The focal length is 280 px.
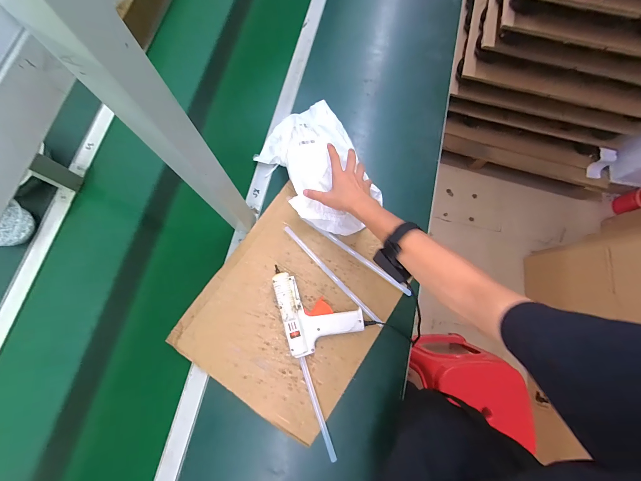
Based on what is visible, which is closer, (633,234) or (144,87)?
(144,87)

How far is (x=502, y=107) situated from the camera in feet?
4.177

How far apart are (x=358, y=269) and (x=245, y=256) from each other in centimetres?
25.5

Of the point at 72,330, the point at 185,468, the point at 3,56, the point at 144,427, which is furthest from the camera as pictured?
the point at 144,427

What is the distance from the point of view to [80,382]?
0.583 meters

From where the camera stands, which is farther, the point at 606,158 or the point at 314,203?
the point at 606,158

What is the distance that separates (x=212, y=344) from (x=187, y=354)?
0.168 ft

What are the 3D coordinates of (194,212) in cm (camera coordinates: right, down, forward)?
(-40.9, -9.1, 91.6)

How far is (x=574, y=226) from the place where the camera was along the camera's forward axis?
134.9 cm

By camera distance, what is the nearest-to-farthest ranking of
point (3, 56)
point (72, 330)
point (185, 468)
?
point (3, 56), point (185, 468), point (72, 330)

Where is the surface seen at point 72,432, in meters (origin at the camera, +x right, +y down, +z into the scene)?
(-0.497, 0.384, 0.563)

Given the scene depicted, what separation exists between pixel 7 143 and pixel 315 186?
0.472 m

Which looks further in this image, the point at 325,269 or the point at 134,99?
the point at 325,269

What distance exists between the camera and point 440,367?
2.989ft

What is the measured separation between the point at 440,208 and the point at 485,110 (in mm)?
485

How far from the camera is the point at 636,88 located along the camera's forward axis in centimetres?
105.6

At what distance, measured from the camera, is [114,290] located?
2.070 feet

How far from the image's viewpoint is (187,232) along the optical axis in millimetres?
917

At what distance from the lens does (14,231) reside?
0.616 metres

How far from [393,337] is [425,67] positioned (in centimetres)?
71.7

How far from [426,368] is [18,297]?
43.82 inches

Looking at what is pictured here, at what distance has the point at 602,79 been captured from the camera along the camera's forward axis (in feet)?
3.506

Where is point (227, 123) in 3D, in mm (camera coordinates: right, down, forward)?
(-264, -333, 802)
